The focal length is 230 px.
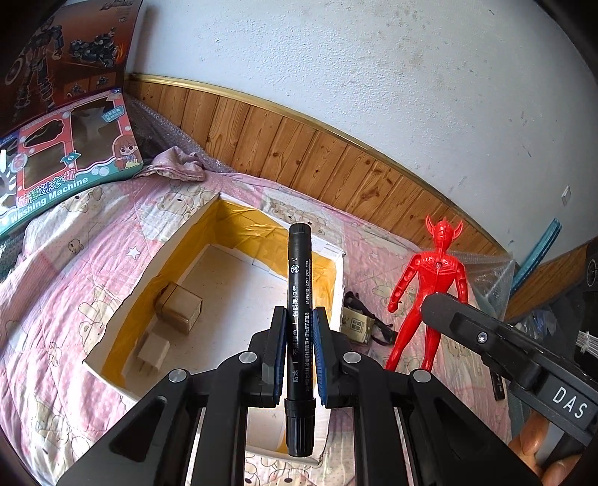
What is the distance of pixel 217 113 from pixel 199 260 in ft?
1.323

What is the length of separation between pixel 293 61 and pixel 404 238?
0.658 meters

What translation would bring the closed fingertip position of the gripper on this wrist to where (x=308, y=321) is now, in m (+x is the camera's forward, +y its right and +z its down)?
(-0.017, 0.005, 0.000)

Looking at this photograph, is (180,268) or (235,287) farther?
(235,287)

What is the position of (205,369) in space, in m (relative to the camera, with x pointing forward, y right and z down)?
(0.263, -0.125, 0.156)

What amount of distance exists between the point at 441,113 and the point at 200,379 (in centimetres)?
72.1

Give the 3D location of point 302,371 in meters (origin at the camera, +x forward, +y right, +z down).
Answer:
(0.102, 0.002, 0.058)

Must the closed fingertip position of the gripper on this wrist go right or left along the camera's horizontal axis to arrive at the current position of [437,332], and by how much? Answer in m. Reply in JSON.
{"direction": "right", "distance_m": 0.076}

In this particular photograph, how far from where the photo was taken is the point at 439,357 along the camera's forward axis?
1.468 ft

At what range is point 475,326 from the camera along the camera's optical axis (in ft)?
0.253

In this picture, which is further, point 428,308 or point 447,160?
point 447,160

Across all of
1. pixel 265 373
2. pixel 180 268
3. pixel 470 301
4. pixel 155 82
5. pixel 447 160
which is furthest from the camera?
pixel 470 301

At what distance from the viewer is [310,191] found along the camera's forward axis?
65.3cm

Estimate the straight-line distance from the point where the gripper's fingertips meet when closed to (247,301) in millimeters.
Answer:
256

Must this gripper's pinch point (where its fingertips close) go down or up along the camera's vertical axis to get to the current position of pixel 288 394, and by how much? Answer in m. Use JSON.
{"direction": "down", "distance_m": 0.035}

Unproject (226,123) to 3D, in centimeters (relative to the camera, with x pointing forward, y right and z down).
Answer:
(51.9, -19.2, -34.5)

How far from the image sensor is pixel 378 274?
57.1cm

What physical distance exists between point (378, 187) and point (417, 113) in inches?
9.93

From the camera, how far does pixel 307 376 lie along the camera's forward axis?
0.102 meters

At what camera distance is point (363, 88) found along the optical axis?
0.446 metres

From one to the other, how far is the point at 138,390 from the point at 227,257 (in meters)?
0.277

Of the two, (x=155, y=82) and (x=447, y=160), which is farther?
(x=447, y=160)

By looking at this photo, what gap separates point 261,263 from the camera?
0.419 meters

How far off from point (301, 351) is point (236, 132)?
59.4cm

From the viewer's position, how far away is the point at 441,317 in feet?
0.312

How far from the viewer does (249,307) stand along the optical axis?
363 millimetres

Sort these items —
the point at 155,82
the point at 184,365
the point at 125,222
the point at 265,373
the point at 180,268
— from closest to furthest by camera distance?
1. the point at 265,373
2. the point at 184,365
3. the point at 180,268
4. the point at 125,222
5. the point at 155,82
